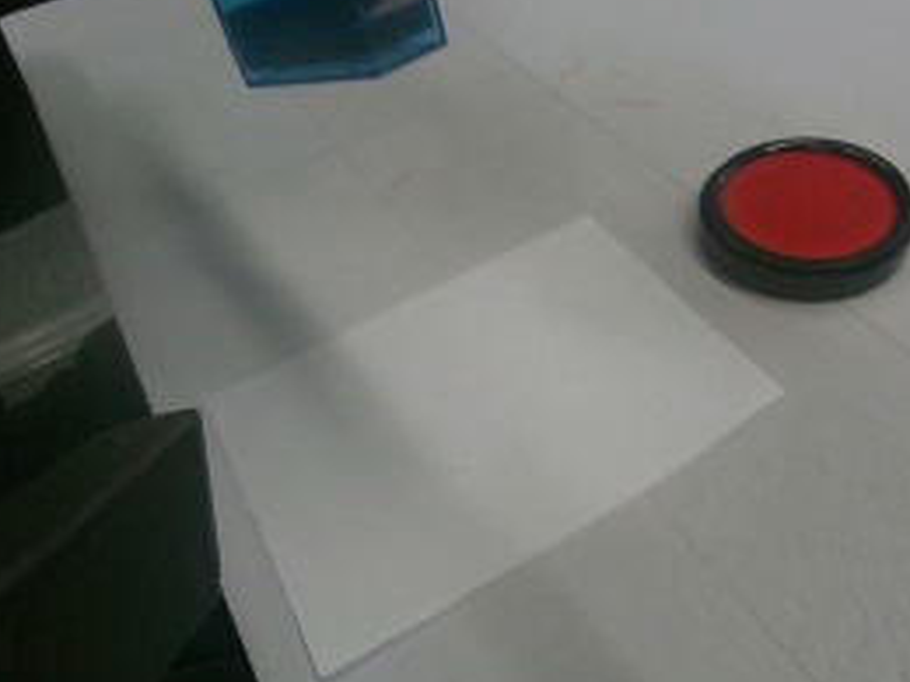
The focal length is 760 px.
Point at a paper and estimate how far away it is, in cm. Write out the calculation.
Location: (470, 424)
Endpoints: (266, 540), (678, 300)
Apparent size = sqrt((678 - 266)^2 + (540 - 300)^2) = 477 px
Real size: about 14.4 cm
Distance from the camera = focal length * real size / apparent size = 760 * 14.4 / 477 = 22.9 cm
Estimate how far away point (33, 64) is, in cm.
39.3
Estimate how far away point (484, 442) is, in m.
0.22
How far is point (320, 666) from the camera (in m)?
0.18
